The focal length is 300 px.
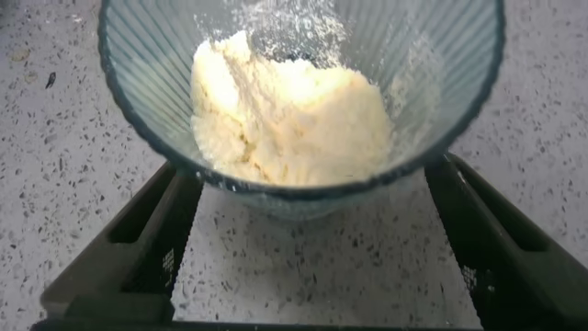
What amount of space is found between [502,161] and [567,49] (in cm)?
8.9

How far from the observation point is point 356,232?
154 millimetres

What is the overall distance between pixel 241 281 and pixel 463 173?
110mm

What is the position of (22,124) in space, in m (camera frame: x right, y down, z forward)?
(-0.157, -0.026, 0.172)

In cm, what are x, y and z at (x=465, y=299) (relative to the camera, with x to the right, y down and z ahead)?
(8.5, 6.4, 14.4)

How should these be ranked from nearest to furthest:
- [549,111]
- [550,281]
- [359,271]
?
[550,281], [359,271], [549,111]

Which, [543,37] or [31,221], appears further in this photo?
[543,37]

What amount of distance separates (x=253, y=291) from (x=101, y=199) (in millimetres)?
95

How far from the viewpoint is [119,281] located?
0.208ft

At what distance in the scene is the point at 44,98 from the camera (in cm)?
17.7

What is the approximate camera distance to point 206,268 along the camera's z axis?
0.150m

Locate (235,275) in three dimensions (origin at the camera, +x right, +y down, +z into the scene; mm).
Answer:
(-28, 53, 149)

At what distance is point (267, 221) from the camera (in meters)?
0.156

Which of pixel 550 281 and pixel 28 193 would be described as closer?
pixel 550 281

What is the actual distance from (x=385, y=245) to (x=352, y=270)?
21 millimetres

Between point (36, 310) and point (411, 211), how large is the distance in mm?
195

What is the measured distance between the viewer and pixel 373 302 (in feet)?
0.474

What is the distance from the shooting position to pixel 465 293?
145mm

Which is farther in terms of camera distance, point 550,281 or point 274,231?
point 274,231

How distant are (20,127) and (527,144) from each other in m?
0.290

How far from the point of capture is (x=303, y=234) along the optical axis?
15.4 centimetres

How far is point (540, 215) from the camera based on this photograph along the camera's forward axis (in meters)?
0.154

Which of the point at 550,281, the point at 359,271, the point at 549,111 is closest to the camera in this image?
the point at 550,281
